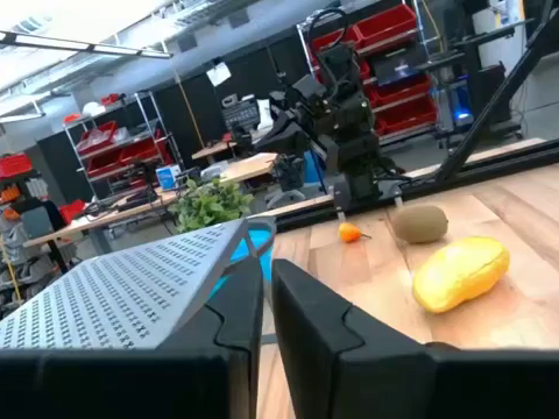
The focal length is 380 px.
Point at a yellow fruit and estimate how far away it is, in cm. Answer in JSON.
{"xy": [464, 269], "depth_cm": 38.0}
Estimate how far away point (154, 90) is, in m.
5.064
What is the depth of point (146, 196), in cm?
245.0
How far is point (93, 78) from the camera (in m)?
5.147
